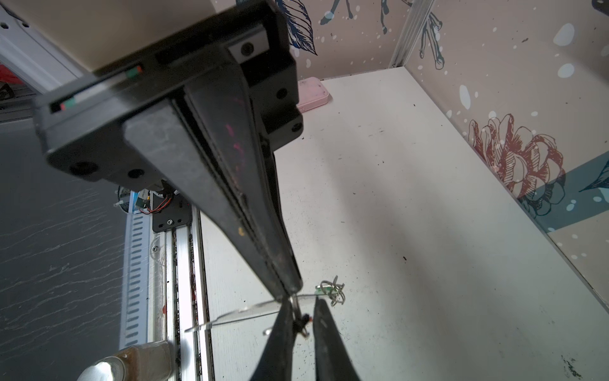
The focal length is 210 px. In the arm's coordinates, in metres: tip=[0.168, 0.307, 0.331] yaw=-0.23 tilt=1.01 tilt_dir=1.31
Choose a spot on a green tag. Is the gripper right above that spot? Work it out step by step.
Green tag: at (320, 290)
Spot straight below the gripper: (293, 322)
Offset right in the image ≈ 0.048 m
Offset up in the image ≈ 0.045 m
Image right, in the arm's axes = (cos(yaw), sin(yaw)) = (cos(-0.23), sin(-0.23)) = (0.974, -0.228)
Image up, in the arm's axes = (-sin(yaw), cos(yaw)) = (0.228, 0.974)
Move = offset right × image right + offset up × image up = 0.048 × (0.974, -0.228) + 0.045 × (0.228, 0.974) = (0.057, 0.033) m
Target = tip + move = (0.168, 0.307) + (0.057, 0.033) = (0.225, 0.340) m
Distance to move = √(0.057² + 0.033²) = 0.066 m
Lined up (within 0.02 m)? 0.066 ≥ 0.02, so no
